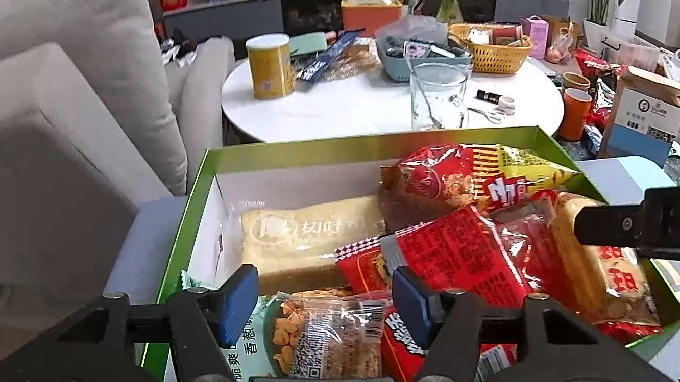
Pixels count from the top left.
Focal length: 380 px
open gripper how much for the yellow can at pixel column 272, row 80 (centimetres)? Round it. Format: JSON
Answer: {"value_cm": 8}
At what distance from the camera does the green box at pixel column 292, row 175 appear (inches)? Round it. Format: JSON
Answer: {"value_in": 12}
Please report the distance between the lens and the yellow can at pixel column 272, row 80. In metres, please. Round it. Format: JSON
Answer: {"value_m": 0.72}
